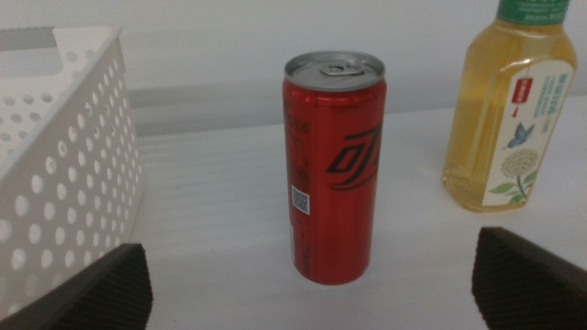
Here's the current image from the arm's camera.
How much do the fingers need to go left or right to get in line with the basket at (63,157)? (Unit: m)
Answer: That's 0.117m to the left.
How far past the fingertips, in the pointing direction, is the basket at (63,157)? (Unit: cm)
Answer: Roughly 9.4cm.
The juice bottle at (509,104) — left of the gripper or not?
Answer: No.
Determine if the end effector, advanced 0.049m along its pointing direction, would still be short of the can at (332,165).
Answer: Yes.
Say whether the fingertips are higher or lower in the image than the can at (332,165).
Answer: The fingertips are lower in the image.
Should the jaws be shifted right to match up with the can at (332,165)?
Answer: Yes.
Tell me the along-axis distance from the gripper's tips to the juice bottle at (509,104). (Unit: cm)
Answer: I'd say 17.6cm.
